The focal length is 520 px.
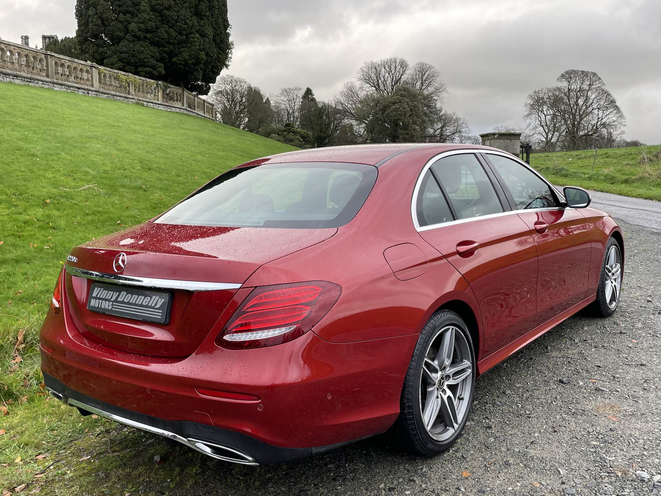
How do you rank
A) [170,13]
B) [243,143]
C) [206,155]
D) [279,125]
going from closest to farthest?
[206,155] < [243,143] < [170,13] < [279,125]

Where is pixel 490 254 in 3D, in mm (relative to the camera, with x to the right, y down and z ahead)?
(927, 35, 2986)

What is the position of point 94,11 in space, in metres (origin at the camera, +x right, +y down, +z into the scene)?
(-15.45, -15.43, 33.69)

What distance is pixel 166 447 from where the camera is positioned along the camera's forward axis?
2.89m

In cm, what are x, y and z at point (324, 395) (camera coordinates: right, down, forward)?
(-2, 58, 202)

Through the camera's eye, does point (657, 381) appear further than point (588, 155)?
No

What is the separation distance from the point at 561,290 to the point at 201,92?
40.7m

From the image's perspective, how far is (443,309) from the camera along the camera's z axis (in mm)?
2625

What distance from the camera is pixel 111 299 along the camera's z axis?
88.4 inches

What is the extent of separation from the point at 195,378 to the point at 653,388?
3049mm

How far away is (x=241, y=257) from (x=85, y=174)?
10.7 m

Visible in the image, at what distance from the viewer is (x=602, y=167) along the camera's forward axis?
86.4ft

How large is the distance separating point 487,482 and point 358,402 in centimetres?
85

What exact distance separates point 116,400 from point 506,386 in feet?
8.32

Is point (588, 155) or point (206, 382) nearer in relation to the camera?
point (206, 382)

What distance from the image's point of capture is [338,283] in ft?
6.80

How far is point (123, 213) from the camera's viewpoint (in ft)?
31.3

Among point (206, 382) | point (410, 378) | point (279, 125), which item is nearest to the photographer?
point (206, 382)

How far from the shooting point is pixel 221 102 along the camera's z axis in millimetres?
51156

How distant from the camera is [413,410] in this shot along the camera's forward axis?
2.42 m

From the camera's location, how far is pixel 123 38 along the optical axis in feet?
111

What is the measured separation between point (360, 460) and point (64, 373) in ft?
4.99
